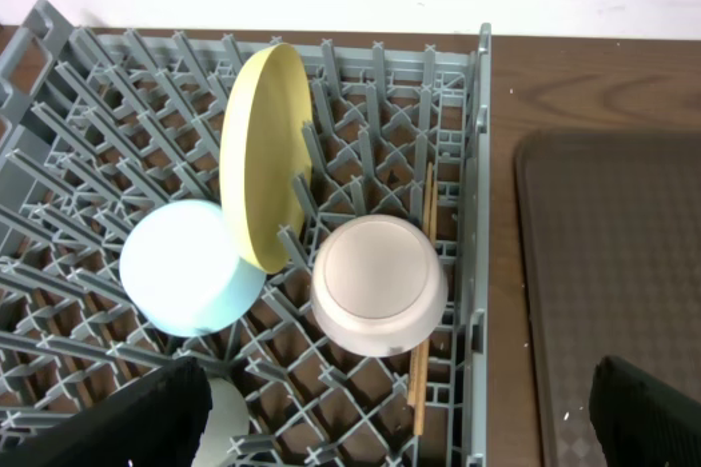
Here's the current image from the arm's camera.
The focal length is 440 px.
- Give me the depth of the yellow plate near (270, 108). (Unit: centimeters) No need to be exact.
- 35 centimeters
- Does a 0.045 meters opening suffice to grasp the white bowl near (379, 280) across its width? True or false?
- false
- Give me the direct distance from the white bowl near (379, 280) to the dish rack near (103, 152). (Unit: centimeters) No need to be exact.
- 39 centimeters
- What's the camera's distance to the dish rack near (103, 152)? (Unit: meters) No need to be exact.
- 0.50 meters
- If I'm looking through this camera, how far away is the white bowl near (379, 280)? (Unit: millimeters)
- 334 millimeters
